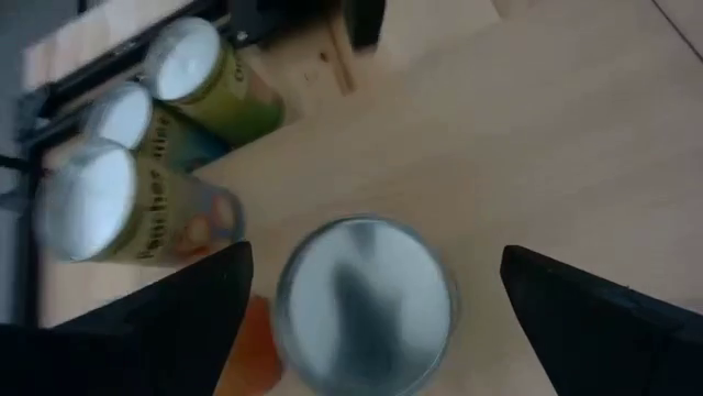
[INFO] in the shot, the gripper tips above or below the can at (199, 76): Below
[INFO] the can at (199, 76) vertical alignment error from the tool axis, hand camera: Up: 53 mm
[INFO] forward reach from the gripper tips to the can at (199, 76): 162 mm
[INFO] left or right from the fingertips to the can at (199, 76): Left
